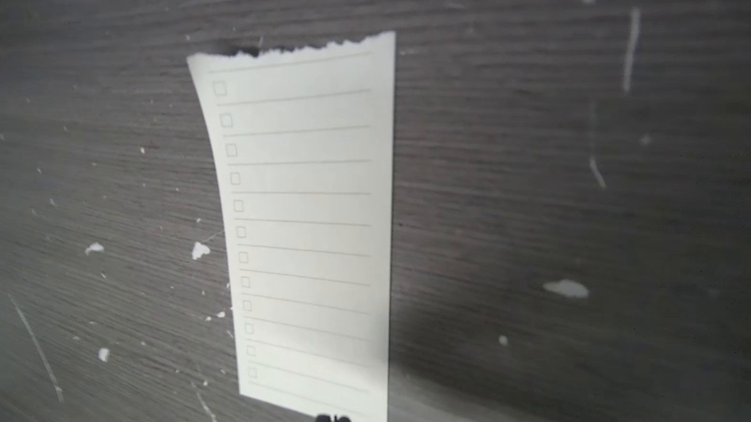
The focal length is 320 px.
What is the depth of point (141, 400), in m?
0.183
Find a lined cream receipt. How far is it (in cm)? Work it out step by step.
Location: (297, 110)
Edges: (284, 406), (291, 52)
Span in the image = √((291 - 284)² + (406 - 52)²) = 354 px
True span ≈ 12.9 cm
Distance = focal length × true span / span in the image = 320 × 12.9 / 354 = 11.7 cm
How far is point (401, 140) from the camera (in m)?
0.099
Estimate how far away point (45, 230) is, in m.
0.186
